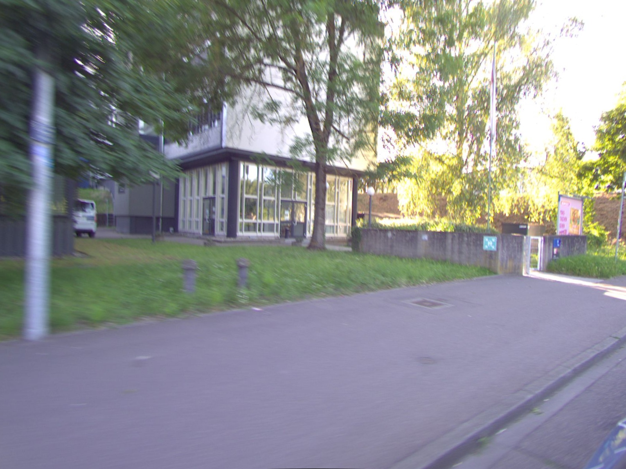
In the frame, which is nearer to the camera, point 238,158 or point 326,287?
point 326,287

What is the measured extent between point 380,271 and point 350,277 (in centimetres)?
113

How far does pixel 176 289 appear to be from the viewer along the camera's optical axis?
615 cm

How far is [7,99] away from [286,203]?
76.7ft

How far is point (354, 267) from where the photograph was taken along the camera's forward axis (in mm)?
8875

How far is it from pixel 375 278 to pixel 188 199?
2079 cm

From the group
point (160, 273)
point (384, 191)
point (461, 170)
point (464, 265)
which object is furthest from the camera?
point (384, 191)

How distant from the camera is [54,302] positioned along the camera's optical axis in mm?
5353

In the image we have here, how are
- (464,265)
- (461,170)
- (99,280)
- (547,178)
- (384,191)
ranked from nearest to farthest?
(99,280), (464,265), (461,170), (547,178), (384,191)

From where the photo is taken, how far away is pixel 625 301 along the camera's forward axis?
791 centimetres

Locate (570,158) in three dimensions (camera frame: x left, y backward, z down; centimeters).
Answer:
(-1611, -2411, -457)

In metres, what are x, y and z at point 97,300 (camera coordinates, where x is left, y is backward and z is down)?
(3.01, -5.47, 0.88)

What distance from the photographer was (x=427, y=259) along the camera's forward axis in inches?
507

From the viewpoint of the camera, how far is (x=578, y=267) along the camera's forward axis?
44.9 feet

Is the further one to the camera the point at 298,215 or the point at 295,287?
the point at 298,215

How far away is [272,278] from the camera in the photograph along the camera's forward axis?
7.16m

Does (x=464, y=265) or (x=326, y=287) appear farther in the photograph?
(x=464, y=265)

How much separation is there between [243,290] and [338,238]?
1960 centimetres

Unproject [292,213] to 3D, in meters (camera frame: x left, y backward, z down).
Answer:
(1.29, -24.81, -1.31)

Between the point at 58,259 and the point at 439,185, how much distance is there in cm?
2195

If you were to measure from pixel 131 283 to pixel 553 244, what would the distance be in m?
14.4

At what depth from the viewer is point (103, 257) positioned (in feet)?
32.9

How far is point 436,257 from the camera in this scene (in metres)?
13.3
